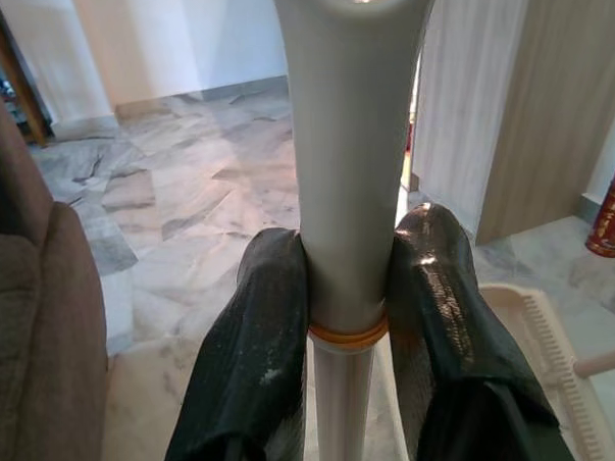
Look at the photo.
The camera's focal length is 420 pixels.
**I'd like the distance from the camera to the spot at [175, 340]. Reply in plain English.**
Roughly 1101 mm from the viewpoint.

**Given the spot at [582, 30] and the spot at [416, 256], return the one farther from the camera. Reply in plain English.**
The spot at [582, 30], it's more distant.

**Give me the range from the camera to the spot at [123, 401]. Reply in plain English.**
Close to 965 mm.

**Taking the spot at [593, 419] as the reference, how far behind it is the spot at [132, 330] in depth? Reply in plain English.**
The spot at [132, 330] is farther by 677 mm.

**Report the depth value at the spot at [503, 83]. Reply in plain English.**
I'd estimate 1028 mm.

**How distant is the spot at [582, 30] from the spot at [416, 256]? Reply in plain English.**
About 1236 mm.

